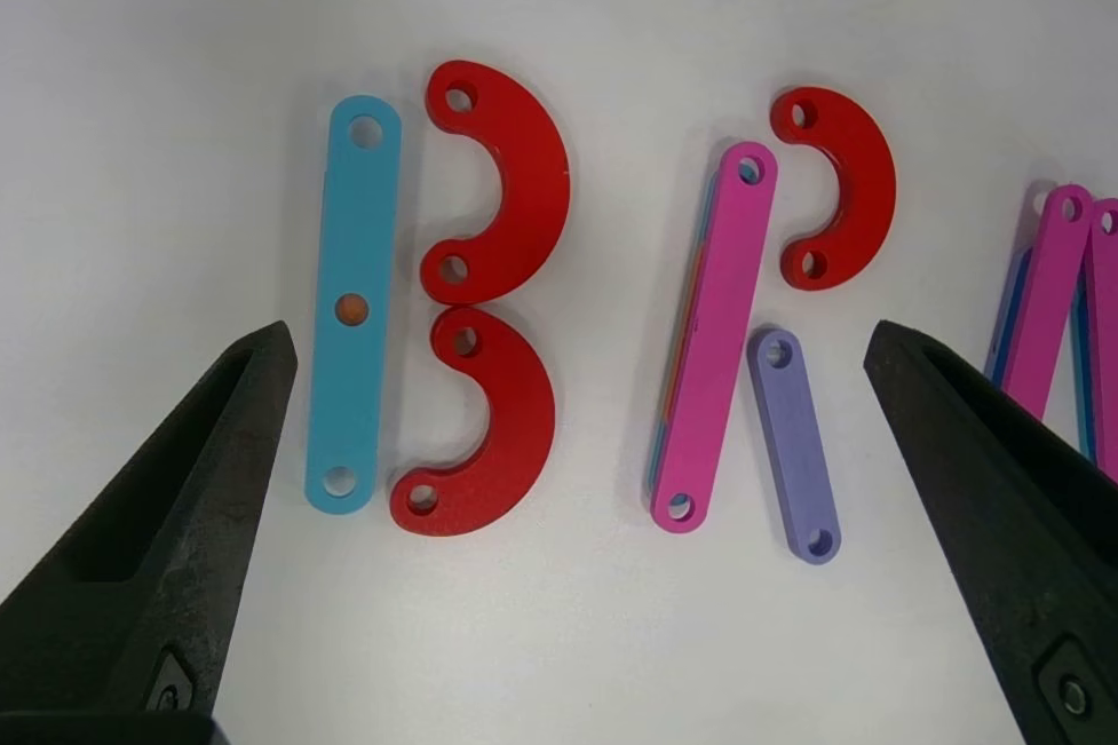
Query: From the camera's viewpoint, on which side of the blue strip at (x=361, y=177) is the pink strip at (x=732, y=246) located: left or right?
A. left
B. right
Result: B
Query: For someone standing across from the camera and looking straight back at it, is the pink strip at (x=732, y=246) to the left or right of the blue strip at (x=361, y=177)?
A. right
B. left
Result: B
